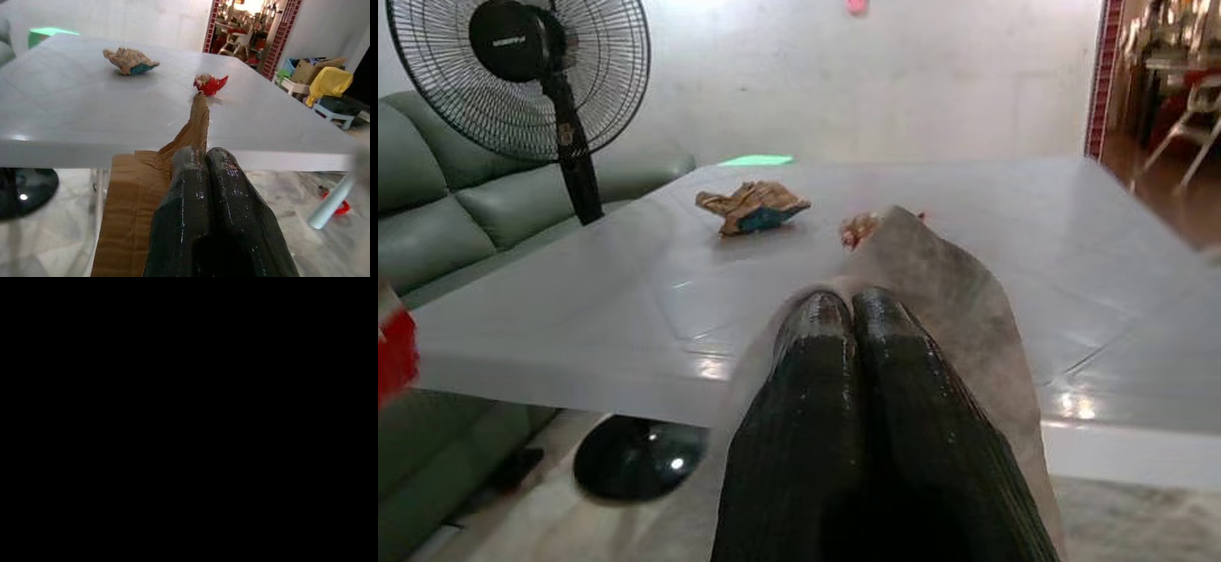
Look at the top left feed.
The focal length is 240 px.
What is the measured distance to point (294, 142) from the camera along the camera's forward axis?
1.444 ft

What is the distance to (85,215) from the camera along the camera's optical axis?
3.452 feet

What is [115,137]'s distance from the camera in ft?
1.141

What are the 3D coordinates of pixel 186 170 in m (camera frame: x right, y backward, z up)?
(0.000, -0.074, -0.010)

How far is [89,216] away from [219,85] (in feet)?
2.826

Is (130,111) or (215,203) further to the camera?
(130,111)

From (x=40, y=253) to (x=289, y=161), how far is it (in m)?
0.963

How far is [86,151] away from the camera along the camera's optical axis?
1.010 ft

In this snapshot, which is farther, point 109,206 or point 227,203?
point 109,206

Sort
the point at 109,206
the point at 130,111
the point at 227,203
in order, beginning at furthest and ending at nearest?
the point at 130,111 → the point at 109,206 → the point at 227,203

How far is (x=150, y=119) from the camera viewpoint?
415mm

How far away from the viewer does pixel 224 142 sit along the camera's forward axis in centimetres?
39.4

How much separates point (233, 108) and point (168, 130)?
211mm

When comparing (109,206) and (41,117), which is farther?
(41,117)

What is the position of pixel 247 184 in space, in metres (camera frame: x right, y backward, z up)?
(0.018, -0.071, -0.014)

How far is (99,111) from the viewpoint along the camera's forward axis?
405mm

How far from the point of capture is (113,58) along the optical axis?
1.802 feet

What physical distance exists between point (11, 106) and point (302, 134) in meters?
0.530

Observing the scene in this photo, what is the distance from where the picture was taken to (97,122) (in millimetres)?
372

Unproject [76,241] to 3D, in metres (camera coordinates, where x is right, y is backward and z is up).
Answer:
(-0.452, -0.943, -0.424)

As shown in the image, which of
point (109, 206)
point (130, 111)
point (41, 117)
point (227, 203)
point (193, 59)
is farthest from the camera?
point (193, 59)

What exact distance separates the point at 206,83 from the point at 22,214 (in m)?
0.981

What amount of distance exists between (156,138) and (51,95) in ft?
0.738
